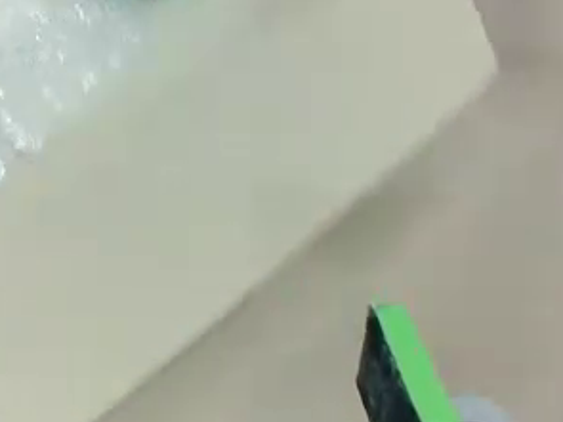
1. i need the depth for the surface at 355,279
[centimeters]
36.5 centimeters
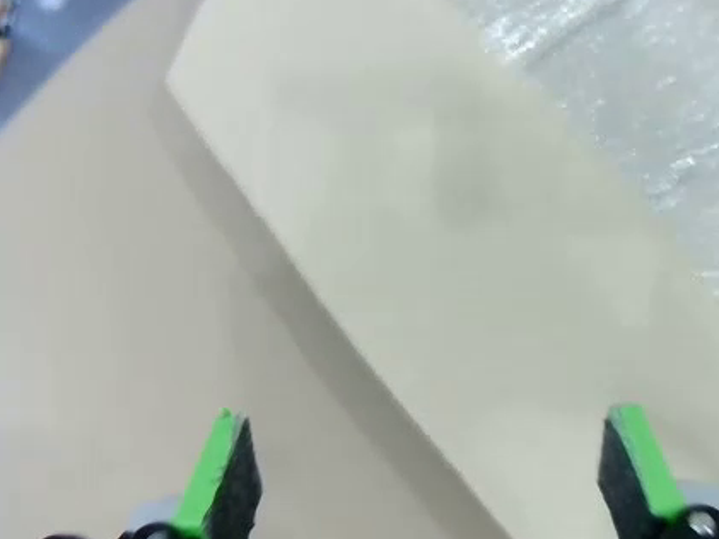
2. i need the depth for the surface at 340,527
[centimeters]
29.2 centimeters
